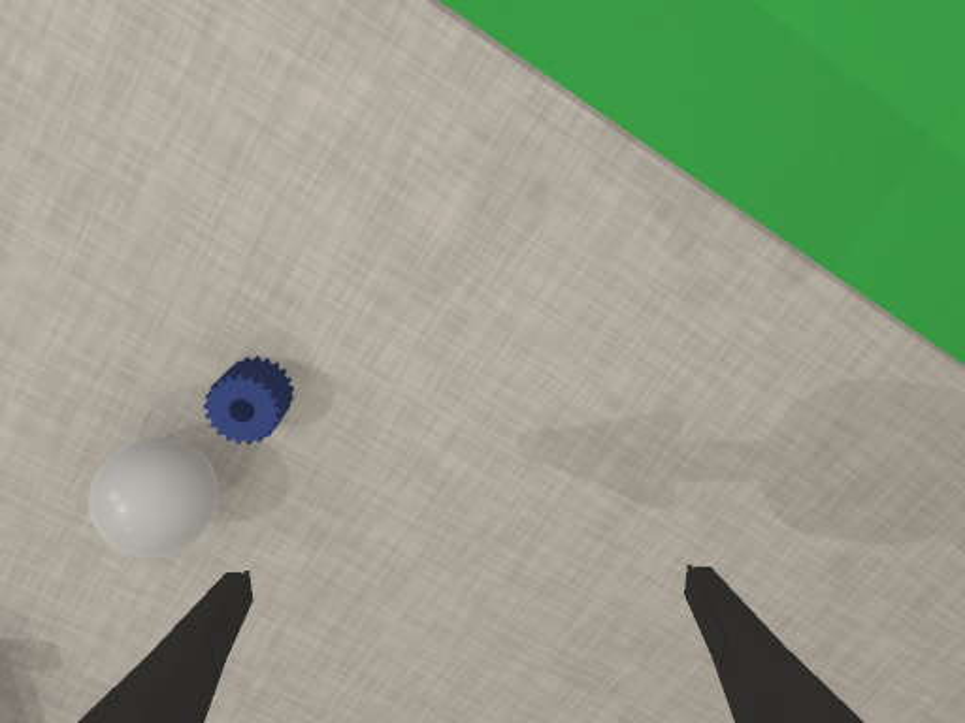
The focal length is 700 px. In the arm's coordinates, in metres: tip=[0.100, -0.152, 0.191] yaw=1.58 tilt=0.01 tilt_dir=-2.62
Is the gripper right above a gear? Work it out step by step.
Gear: at (251, 386)
Going straight down, the gripper lands at: (470, 420)
Gap right in the picture ~ -0.070 m
Gap up in the picture ~ 0.021 m
Picture right, in the arm's axes = (cos(yaw), sin(yaw)) = (cos(1.58), sin(1.58)) = (-0.009, 1.000)
Picture up, in the arm's axes = (-sin(yaw), cos(yaw)) = (-1.000, -0.009)
Move = gap right * picture right + gap up * picture up = -0.070 * (-0.009, 1.000) + 0.021 * (-1.000, -0.009) = (-0.020, -0.070) m
Target = tip + move = (0.100, -0.152) + (-0.020, -0.070) = (0.080, -0.222) m
Length of the move = sqrt((-0.020)**2 + (-0.070)**2) = 0.073 m
Lined up (within 0.02 m)? 0.073 >= 0.02, so no
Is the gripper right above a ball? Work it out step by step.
Ball: at (153, 498)
Going straight down, the gripper lands at: (470, 420)
Gap right in the picture ~ -0.099 m
Gap up in the picture ~ -0.010 m
Picture right, in the arm's axes = (cos(yaw), sin(yaw)) = (cos(1.58), sin(1.58)) = (-0.009, 1.000)
Picture up, in the arm's axes = (-sin(yaw), cos(yaw)) = (-1.000, -0.009)
Move = gap right * picture right + gap up * picture up = -0.099 * (-0.009, 1.000) + (-0.010) * (-1.000, -0.009) = (0.011, -0.099) m
Target = tip + move = (0.100, -0.152) + (0.011, -0.099) = (0.111, -0.251) m
Length of the move = sqrt(0.011**2 + (-0.099)**2) = 0.100 m
Lined up (within 0.02 m)? 0.100 >= 0.02, so no
